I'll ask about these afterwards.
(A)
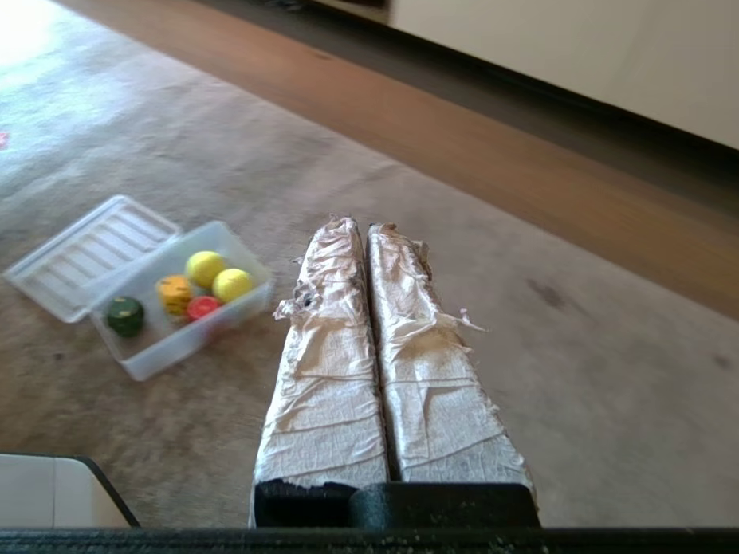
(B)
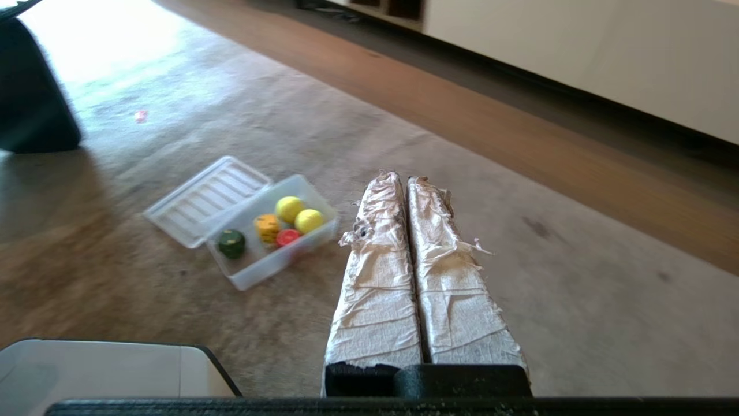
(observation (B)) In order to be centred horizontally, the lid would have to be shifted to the right.
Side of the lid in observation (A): left.
